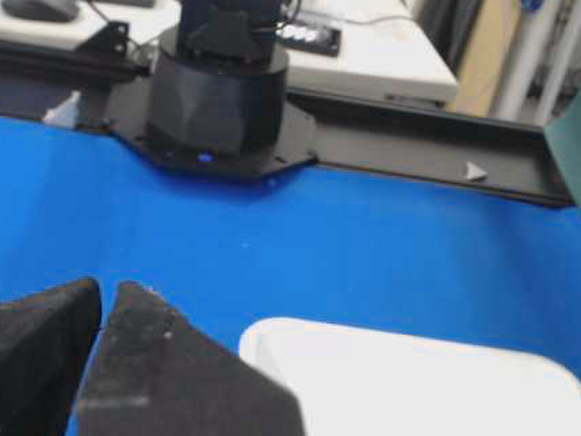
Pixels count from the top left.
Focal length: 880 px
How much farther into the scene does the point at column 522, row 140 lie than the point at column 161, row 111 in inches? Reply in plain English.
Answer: Along the optical axis, the point at column 522, row 140 is offset behind the point at column 161, row 111 by 7.1 in.
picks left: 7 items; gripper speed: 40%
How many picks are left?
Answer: There are 7 items left to pick.
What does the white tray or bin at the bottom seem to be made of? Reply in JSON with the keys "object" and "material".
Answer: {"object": "white tray or bin", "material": "plastic"}
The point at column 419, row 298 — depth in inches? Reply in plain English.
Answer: Seen from the camera, the point at column 419, row 298 lies at a depth of 26.6 in.
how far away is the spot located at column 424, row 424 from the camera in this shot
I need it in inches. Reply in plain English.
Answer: The range from the camera to the spot located at column 424, row 424 is 20.6 in.
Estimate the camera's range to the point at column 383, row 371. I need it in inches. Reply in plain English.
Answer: The point at column 383, row 371 appears at a camera distance of 20.9 in.
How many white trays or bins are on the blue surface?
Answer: There is one white tray or bin on the blue surface.
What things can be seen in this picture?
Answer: In view are dark gripper fingers, a white tray or bin, a blue surface, a black round base on a plate, a dark rail, and a white table with some dark items and cables on it.
